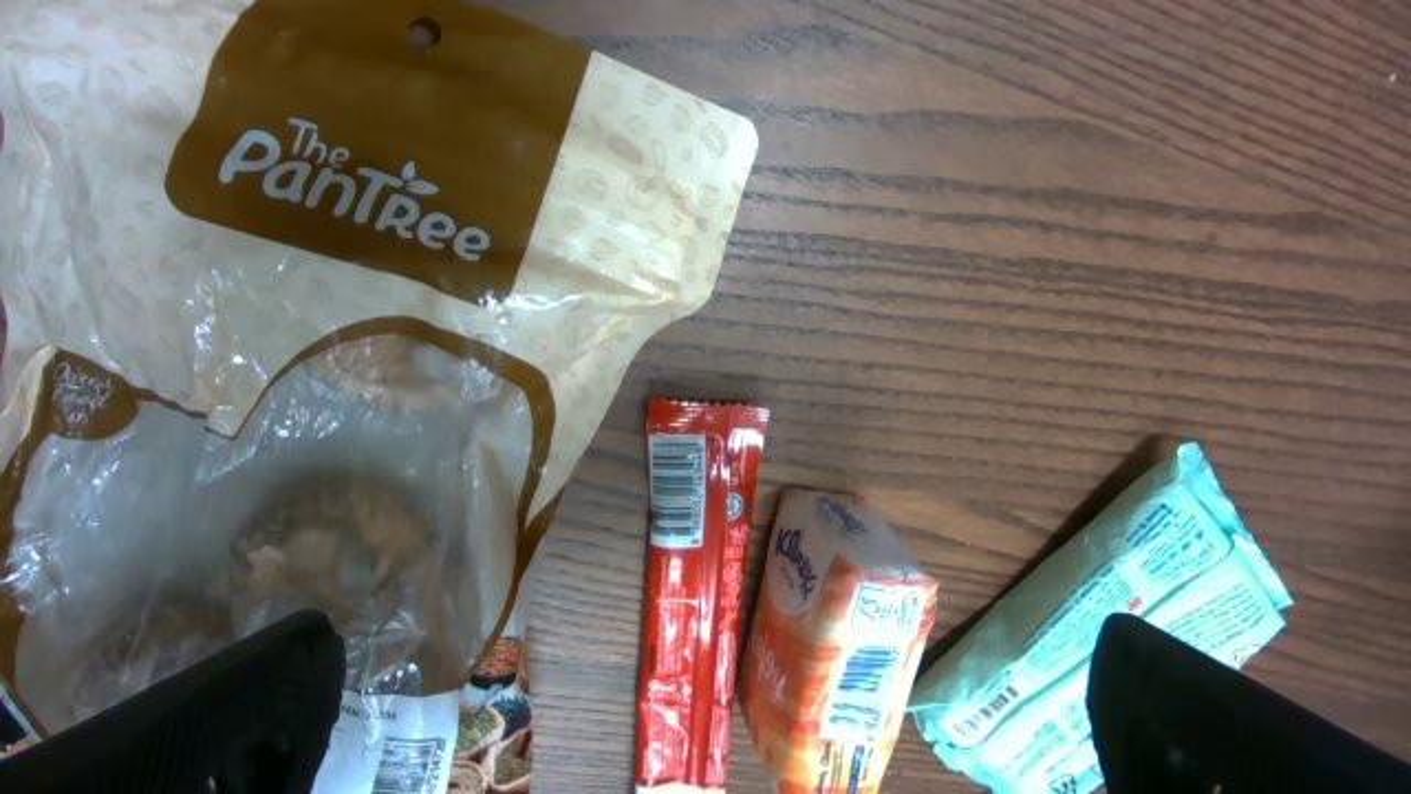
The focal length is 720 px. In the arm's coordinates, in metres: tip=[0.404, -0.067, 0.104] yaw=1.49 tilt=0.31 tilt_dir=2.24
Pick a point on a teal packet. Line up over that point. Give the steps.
Teal packet: at (1162, 563)
Where the gripper would land: (613, 426)
Offset right in the picture ~ 0.169 m
Offset up in the picture ~ -0.047 m
Picture right, in the arm's axes = (cos(yaw), sin(yaw)) = (cos(1.49), sin(1.49)) = (0.081, 0.997)
Picture up, in the arm's axes = (-sin(yaw), cos(yaw)) = (-0.997, 0.081)
Move = offset right * picture right + offset up * picture up = 0.169 * (0.081, 0.997) + (-0.047) * (-0.997, 0.081) = (0.061, 0.165) m
Target = tip + move = (0.404, -0.067) + (0.061, 0.165) = (0.465, 0.098) m
Length of the move = sqrt(0.061**2 + 0.165**2) = 0.176 m
Lined up before the move (within 0.02 m)? 0.176 >= 0.02, so no
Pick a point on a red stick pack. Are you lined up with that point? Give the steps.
Red stick pack: at (702, 437)
Where the gripper would land: (613, 426)
Offset right in the picture ~ 0.023 m
Offset up in the picture ~ -0.001 m
Picture right, in the arm's axes = (cos(yaw), sin(yaw)) = (cos(1.49), sin(1.49)) = (0.081, 0.997)
Picture up, in the arm's axes = (-sin(yaw), cos(yaw)) = (-0.997, 0.081)
Move = offset right * picture right + offset up * picture up = 0.023 * (0.081, 0.997) + (-0.001) * (-0.997, 0.081) = (0.003, 0.023) m
Target = tip + move = (0.404, -0.067) + (0.003, 0.023) = (0.407, -0.044) m
Length of the move = sqrt(0.003**2 + 0.023**2) = 0.023 m
Lined up (within 0.02 m)? 0.023 >= 0.02, so no
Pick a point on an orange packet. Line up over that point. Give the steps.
Orange packet: at (845, 609)
Where the gripper would land: (613, 426)
Offset right in the picture ~ 0.050 m
Offset up in the picture ~ -0.033 m
Picture right, in the arm's axes = (cos(yaw), sin(yaw)) = (cos(1.49), sin(1.49)) = (0.081, 0.997)
Picture up, in the arm's axes = (-sin(yaw), cos(yaw)) = (-0.997, 0.081)
Move = offset right * picture right + offset up * picture up = 0.050 * (0.081, 0.997) + (-0.033) * (-0.997, 0.081) = (0.037, 0.047) m
Target = tip + move = (0.404, -0.067) + (0.037, 0.047) = (0.441, -0.020) m
Length of the move = sqrt(0.037**2 + 0.047**2) = 0.060 m
Lined up before the move (within 0.02 m)? 0.060 >= 0.02, so no
